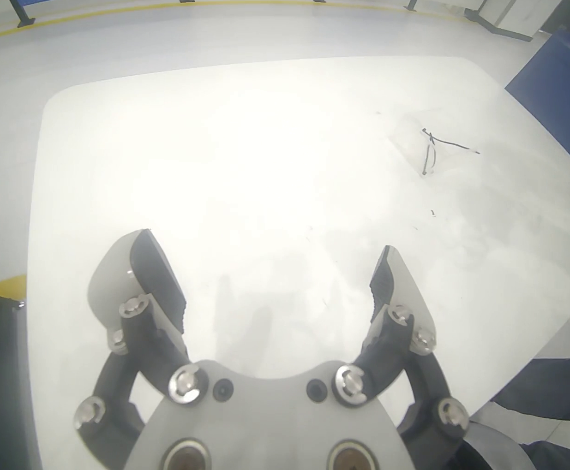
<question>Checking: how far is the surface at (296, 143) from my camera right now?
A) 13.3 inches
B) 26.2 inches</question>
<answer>A)</answer>
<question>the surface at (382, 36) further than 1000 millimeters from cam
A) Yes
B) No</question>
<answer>A)</answer>
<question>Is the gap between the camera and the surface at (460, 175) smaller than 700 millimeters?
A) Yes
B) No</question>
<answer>A)</answer>
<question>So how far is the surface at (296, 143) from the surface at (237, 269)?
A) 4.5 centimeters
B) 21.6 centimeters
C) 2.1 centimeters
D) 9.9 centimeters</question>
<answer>B)</answer>
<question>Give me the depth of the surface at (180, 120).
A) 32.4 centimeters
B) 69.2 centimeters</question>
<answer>A)</answer>
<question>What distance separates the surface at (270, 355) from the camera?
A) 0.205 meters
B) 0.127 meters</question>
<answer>A)</answer>
